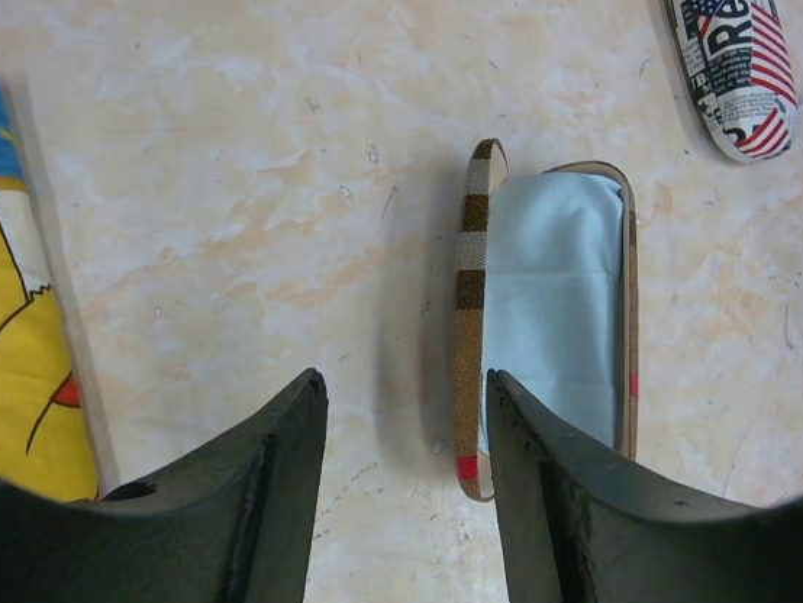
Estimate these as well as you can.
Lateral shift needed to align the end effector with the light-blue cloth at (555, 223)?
To be in line with the light-blue cloth at (555, 223), the fingertips should slide 7 cm to the right.
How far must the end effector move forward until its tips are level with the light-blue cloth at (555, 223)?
Along the gripper's pointing direction, the light-blue cloth at (555, 223) lies ahead of the fingertips by 12 cm.
